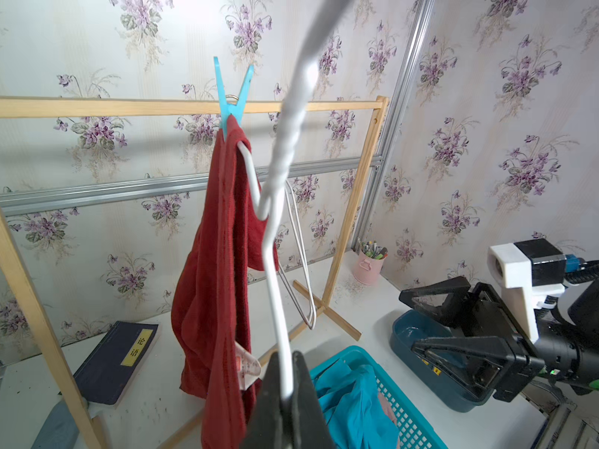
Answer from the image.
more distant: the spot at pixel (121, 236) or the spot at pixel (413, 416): spot at pixel (121, 236)
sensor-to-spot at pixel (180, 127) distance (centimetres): 57.2
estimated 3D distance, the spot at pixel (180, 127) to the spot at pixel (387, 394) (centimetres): 72.7
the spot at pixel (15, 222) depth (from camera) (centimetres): 47.4
